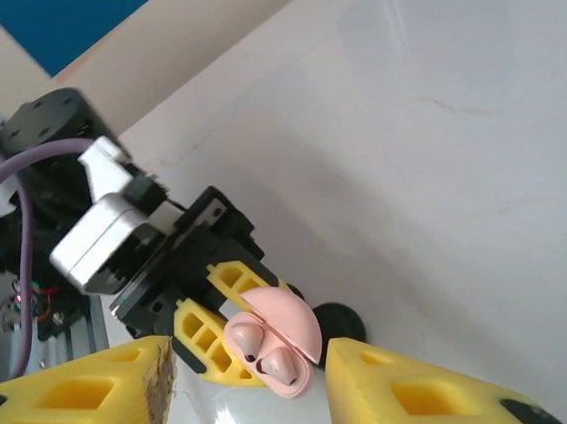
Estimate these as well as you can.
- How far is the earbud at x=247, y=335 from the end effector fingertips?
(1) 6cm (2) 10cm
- 2
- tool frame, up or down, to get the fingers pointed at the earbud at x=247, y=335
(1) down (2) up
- 1
